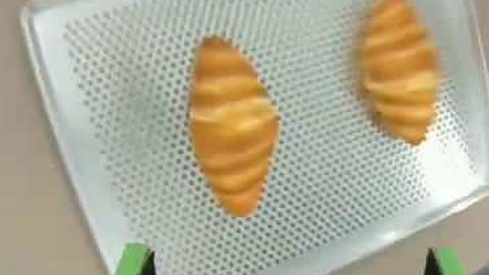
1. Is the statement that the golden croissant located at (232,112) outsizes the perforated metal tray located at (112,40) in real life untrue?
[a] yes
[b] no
[a] yes
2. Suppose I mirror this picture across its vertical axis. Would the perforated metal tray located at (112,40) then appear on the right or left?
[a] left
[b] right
[b] right
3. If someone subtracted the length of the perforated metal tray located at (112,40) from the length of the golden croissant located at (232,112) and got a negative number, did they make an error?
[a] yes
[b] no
[b] no
